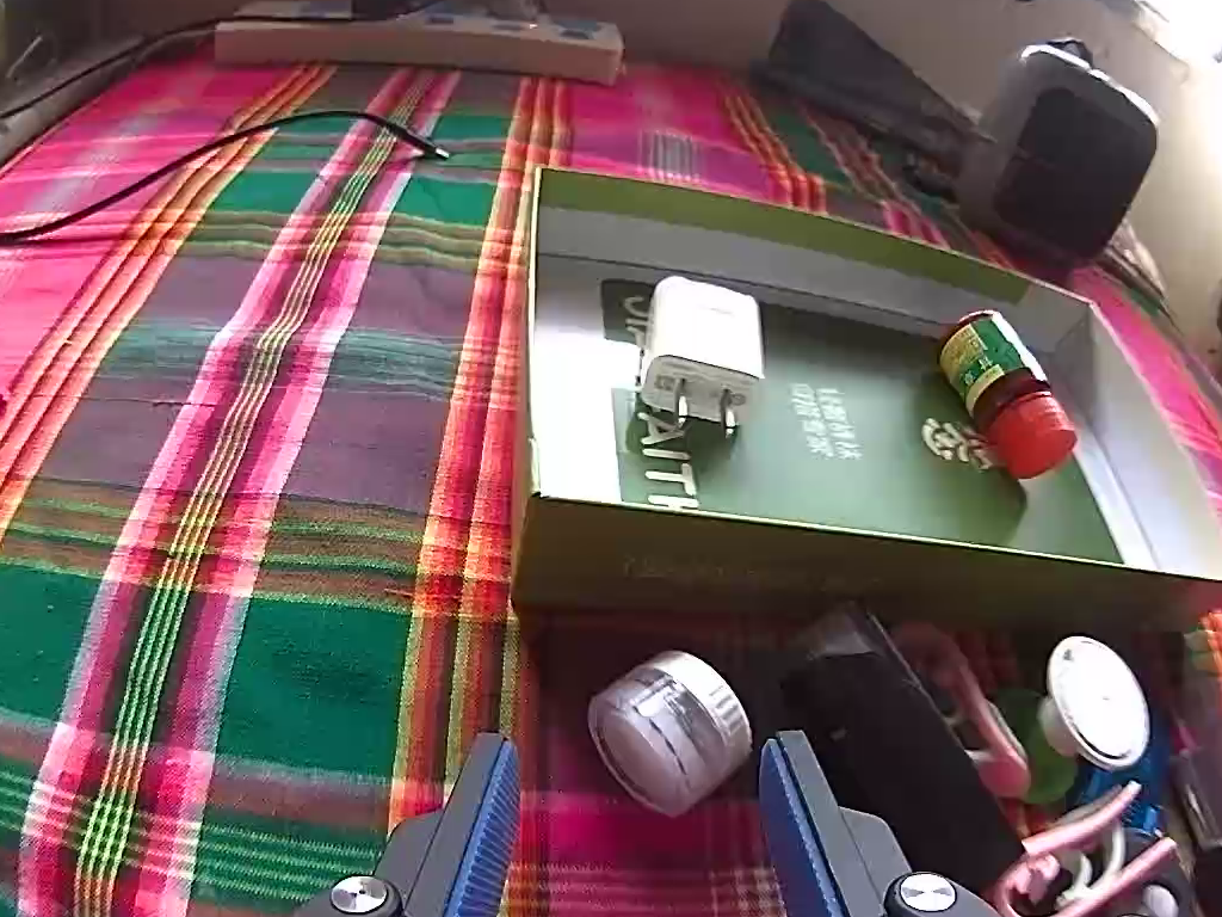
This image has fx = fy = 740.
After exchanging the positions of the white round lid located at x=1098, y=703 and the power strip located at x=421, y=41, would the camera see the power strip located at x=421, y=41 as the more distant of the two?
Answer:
No
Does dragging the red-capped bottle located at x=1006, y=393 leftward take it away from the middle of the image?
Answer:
No
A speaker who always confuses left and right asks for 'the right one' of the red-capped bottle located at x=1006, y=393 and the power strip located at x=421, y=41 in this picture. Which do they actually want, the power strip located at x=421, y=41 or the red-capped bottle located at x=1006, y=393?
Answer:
The power strip
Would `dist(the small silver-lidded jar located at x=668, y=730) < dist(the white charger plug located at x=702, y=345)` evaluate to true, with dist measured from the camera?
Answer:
Yes
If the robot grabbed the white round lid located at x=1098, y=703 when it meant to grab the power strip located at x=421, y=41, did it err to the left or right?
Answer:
Right
